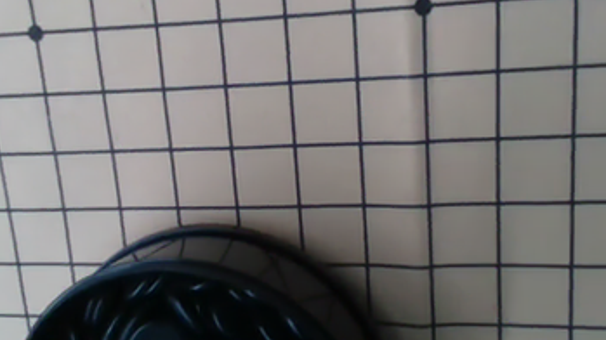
Please report the distance between the lens and pixel 89,184. Tell me briefly.

The range from the camera to pixel 89,184 is 11.9 in.

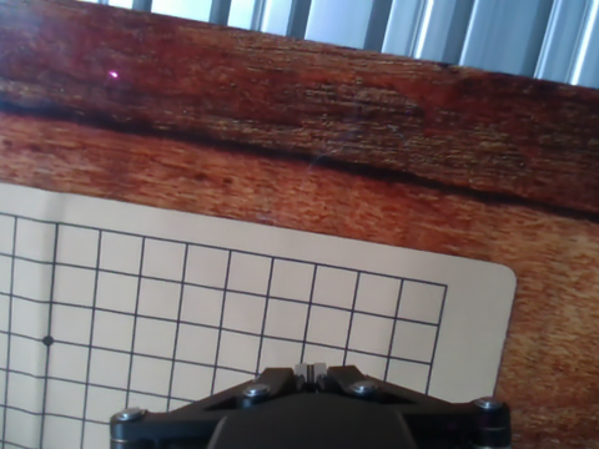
Please report the distance between the lens and pixel 506,309. Tell me briefly.

The range from the camera to pixel 506,309 is 11.8 in.

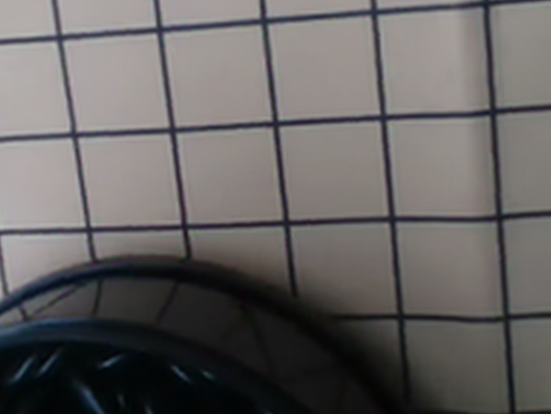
Please report the distance between the lens and pixel 353,169. Tell me briefly.

The range from the camera to pixel 353,169 is 10.8 in.

